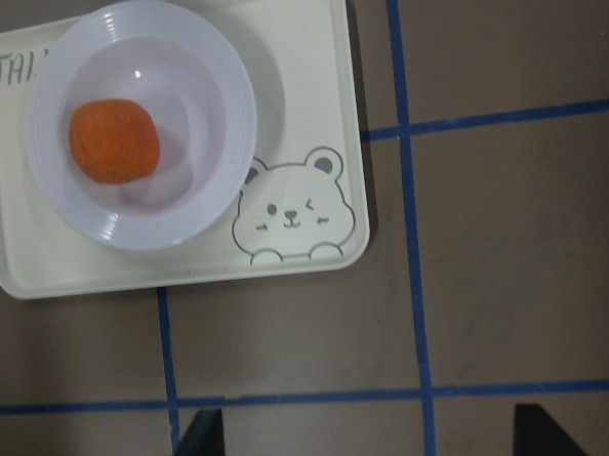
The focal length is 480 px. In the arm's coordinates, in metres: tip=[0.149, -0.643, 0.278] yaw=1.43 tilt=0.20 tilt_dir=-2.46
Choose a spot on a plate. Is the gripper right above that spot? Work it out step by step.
Plate: pixel (151, 53)
Spot straight below the gripper: (390, 316)
Offset right in the picture: about -0.214 m
Offset up in the picture: about 0.246 m
Picture right, in the arm's axes = (cos(yaw), sin(yaw)) = (cos(1.43), sin(1.43)) = (0.140, 0.990)
Picture up, in the arm's axes = (-sin(yaw), cos(yaw)) = (-0.990, 0.140)
Move = offset right * picture right + offset up * picture up = -0.214 * (0.140, 0.990) + 0.246 * (-0.990, 0.140) = (-0.274, -0.177) m
Target = tip + move = (0.149, -0.643) + (-0.274, -0.177) = (-0.125, -0.820) m
Length of the move = sqrt((-0.274)^2 + (-0.177)^2) = 0.326 m
Lined up (within 0.02 m)? 0.326 >= 0.02, so no
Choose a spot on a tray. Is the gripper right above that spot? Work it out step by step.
Tray: pixel (292, 45)
Spot straight below the gripper: (390, 316)
Offset right in the picture: about -0.083 m
Offset up in the picture: about 0.250 m
Picture right, in the arm's axes = (cos(yaw), sin(yaw)) = (cos(1.43), sin(1.43)) = (0.140, 0.990)
Picture up, in the arm's axes = (-sin(yaw), cos(yaw)) = (-0.990, 0.140)
Move = offset right * picture right + offset up * picture up = -0.083 * (0.140, 0.990) + 0.250 * (-0.990, 0.140) = (-0.259, -0.047) m
Target = tip + move = (0.149, -0.643) + (-0.259, -0.047) = (-0.110, -0.690) m
Length of the move = sqrt((-0.259)^2 + (-0.047)^2) = 0.263 m
Lined up (within 0.02 m)? 0.263 >= 0.02, so no
